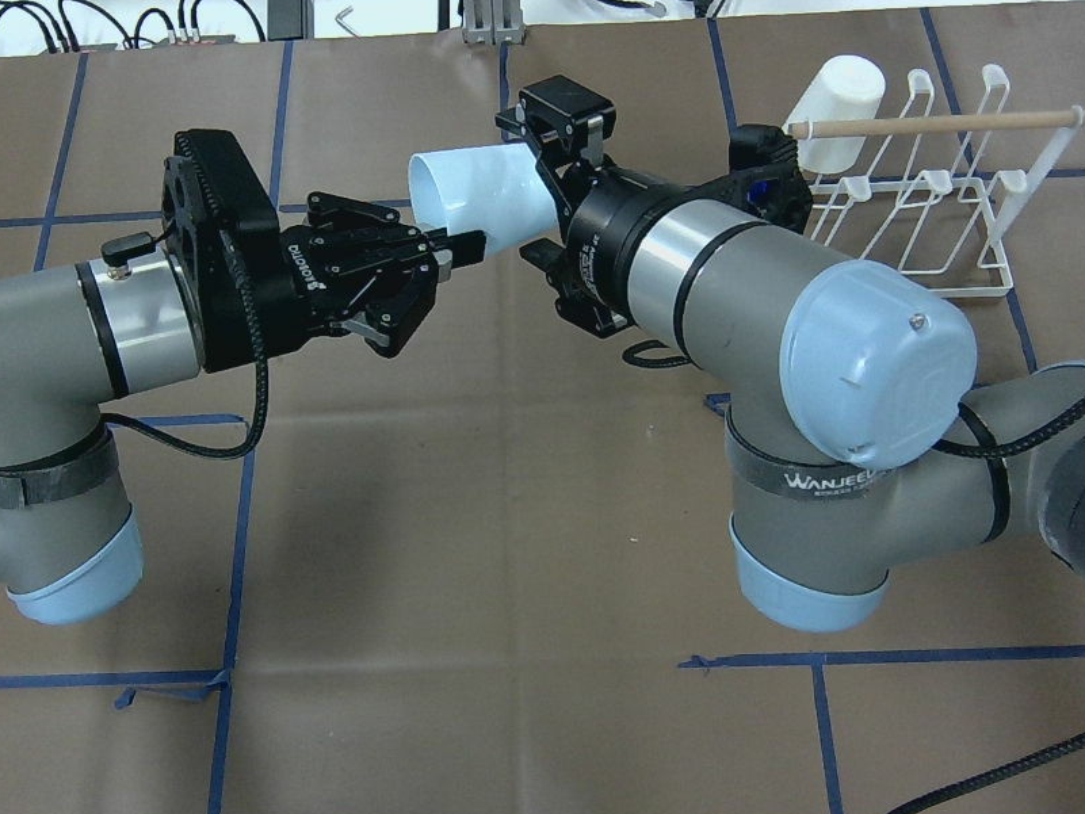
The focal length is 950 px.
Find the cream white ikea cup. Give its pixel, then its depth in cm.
(847, 87), 81.7 cm
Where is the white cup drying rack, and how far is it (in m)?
(986, 222), 0.923 m
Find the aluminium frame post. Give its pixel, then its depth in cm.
(493, 16), 103.6 cm
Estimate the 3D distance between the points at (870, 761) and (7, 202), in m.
1.003
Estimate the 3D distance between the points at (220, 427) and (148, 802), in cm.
32.9
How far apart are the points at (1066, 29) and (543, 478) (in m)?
0.779
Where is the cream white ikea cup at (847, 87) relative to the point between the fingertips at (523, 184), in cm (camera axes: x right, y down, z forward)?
28.6, -13.3, 19.6
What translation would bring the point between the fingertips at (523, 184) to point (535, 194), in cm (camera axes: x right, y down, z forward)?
0.7, 1.0, -1.7
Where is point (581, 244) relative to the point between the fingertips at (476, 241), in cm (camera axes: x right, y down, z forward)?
5.7, 1.9, -9.4
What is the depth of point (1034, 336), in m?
0.886
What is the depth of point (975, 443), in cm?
44.3
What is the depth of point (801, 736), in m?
0.751
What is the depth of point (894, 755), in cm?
74.2
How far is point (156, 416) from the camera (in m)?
0.904
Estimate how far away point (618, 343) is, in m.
0.906
